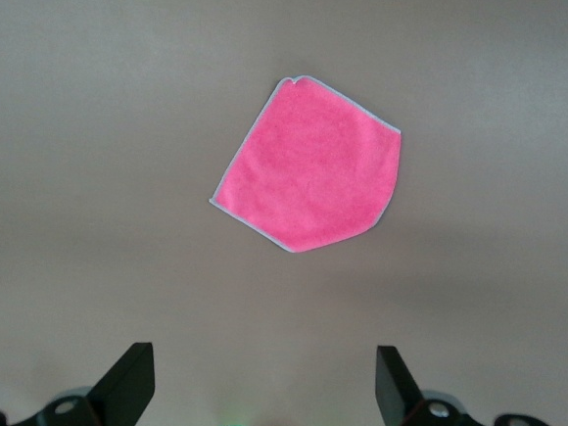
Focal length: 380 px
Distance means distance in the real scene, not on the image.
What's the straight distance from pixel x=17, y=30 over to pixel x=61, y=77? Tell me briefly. Somewhere around 3.2 inches.
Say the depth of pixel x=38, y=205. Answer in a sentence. It's 23.6 inches away.
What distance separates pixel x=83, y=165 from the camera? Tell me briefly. Roughly 22.9 inches.
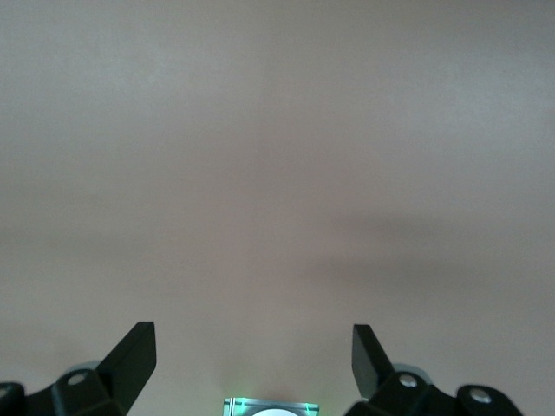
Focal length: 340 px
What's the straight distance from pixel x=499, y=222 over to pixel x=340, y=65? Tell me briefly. Somewhere around 15.7 inches.
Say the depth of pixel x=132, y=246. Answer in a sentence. It's 23.5 inches away.
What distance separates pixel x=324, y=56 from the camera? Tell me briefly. Roughly 20.8 inches.
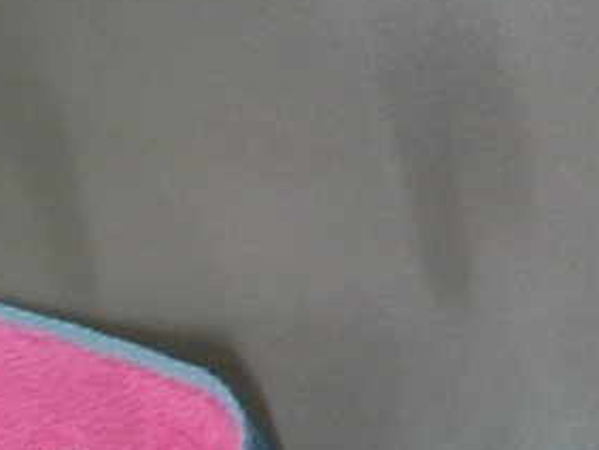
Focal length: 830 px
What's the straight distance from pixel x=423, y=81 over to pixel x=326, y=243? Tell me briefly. Somewhere around 1.8 inches.
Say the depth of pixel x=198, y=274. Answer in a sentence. It's 8.2 inches away.
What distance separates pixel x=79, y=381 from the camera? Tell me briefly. Roughly 8.5 inches.
